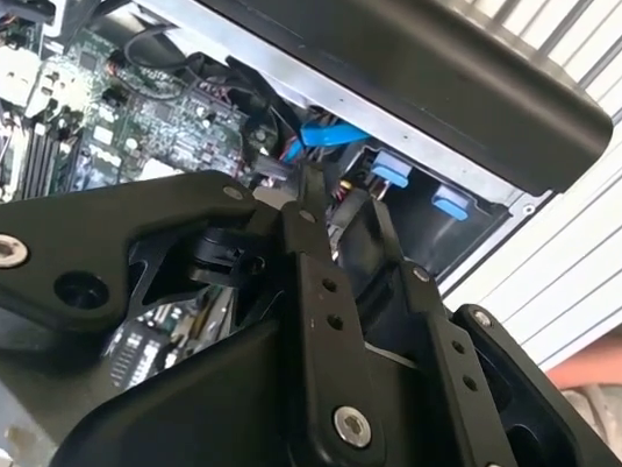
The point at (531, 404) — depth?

It's 3.9 in away.

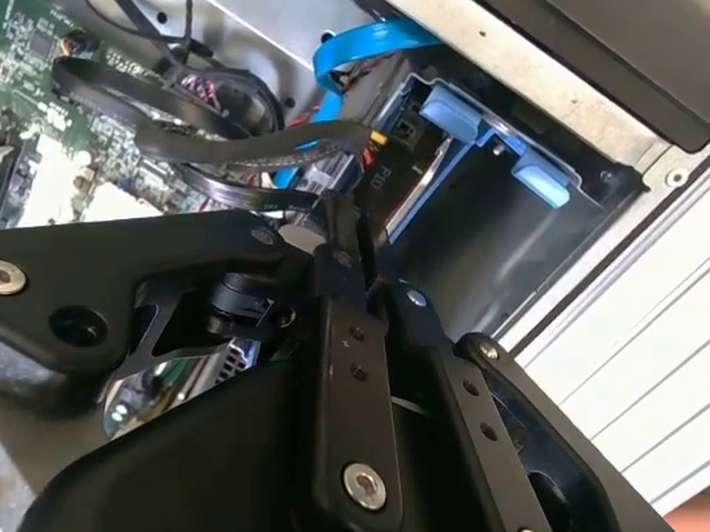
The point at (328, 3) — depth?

It's 7.4 in away.

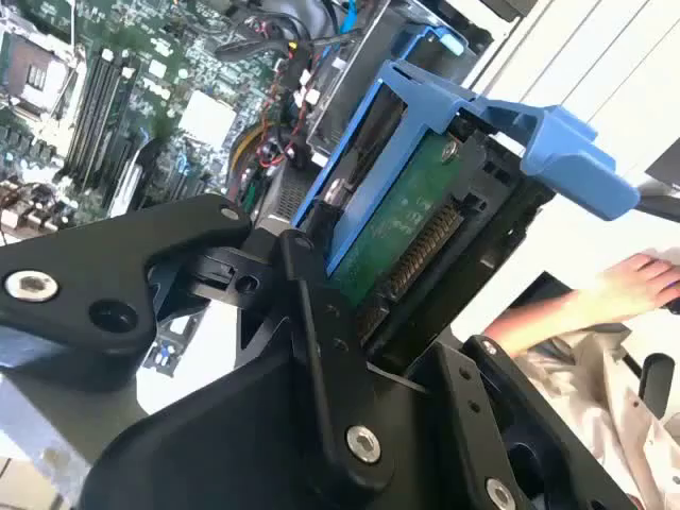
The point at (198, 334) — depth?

It's 16.4 in away.

